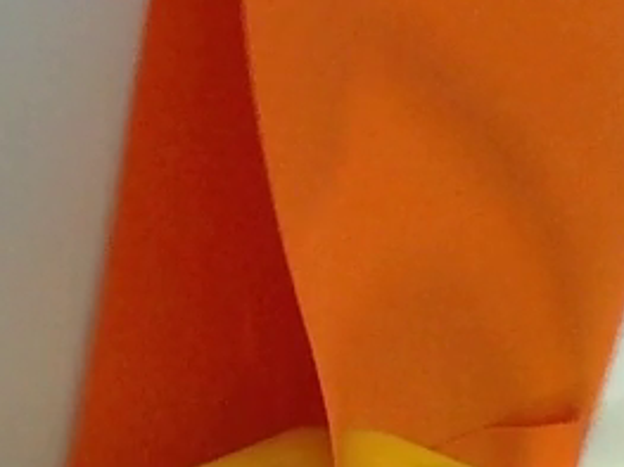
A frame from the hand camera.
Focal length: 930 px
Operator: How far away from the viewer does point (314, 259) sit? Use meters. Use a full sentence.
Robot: Measured from the camera, point (314, 259) is 0.096 m away.
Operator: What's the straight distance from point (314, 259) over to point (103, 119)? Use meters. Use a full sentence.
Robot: Point (103, 119) lies at a distance from point (314, 259) of about 0.030 m.
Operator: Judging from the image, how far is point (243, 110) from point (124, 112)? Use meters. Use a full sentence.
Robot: The vector from point (243, 110) to point (124, 112) has a length of 0.012 m.
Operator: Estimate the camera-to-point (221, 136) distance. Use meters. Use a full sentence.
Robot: From the viewpoint of this photo, point (221, 136) is 0.082 m away.
